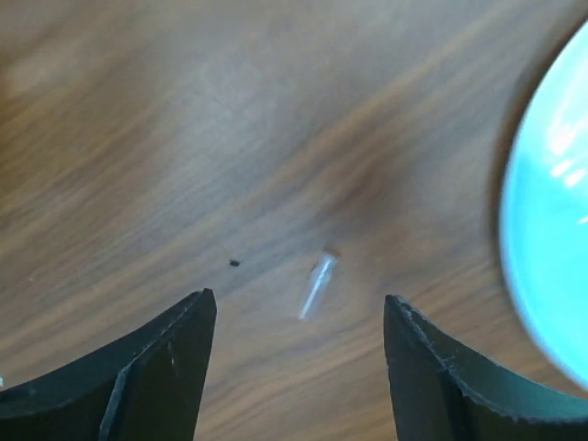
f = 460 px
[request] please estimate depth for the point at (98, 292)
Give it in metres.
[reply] Close to 0.243 metres.
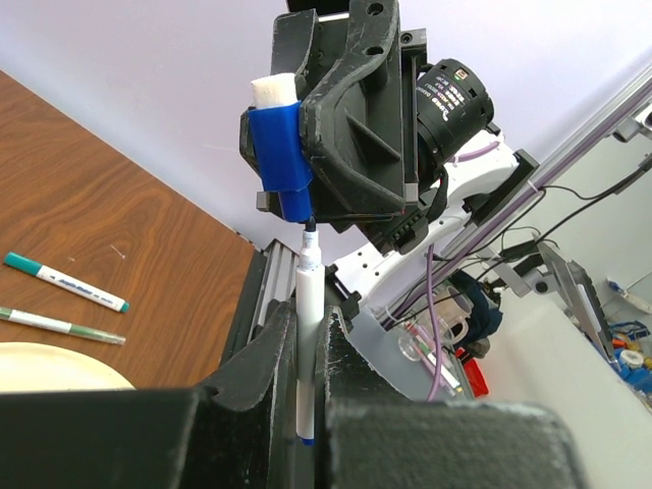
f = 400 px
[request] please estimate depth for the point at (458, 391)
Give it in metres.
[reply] Close to 0.880 metres.
